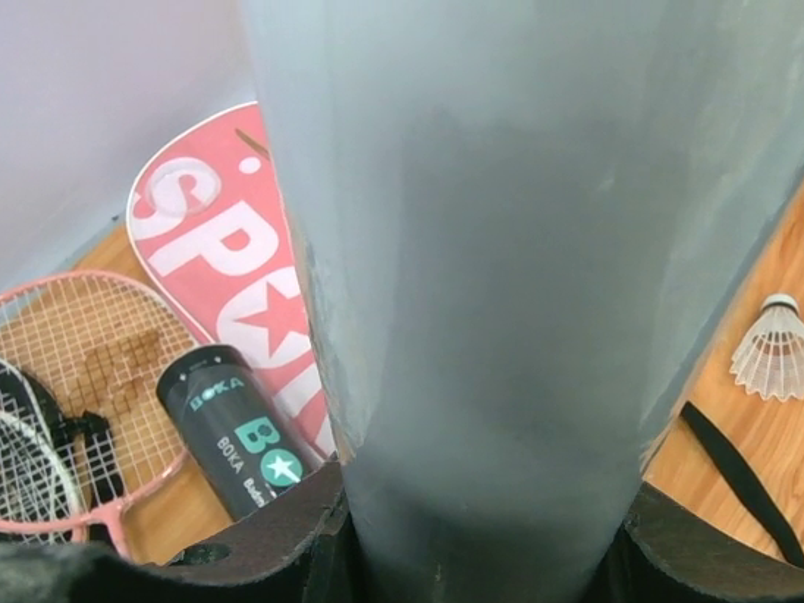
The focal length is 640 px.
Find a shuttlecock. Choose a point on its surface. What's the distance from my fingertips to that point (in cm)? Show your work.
Where the fingertips would meet: at (479, 432), depth ~ 14.9 cm
Shuttlecock: at (778, 367), depth ~ 45.5 cm
Ahead = object depth - fingertip depth = 45.5 - 14.9 = 30.6 cm
Right of the fingertips ~ 21.2 cm
Down from the fingertips ~ -1.1 cm
Straight-line distance = sqrt(ahead**2 + right**2 + down**2) = sqrt(30.6**2 + 21.2**2 + (-1.1)**2) = 37.2 cm
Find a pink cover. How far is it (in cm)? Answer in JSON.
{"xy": [207, 226], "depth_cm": 57.2}
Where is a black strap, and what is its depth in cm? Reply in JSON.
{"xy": [795, 553], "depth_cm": 7.7}
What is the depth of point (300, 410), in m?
0.48
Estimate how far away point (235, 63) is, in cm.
66.5
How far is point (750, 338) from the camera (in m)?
0.46
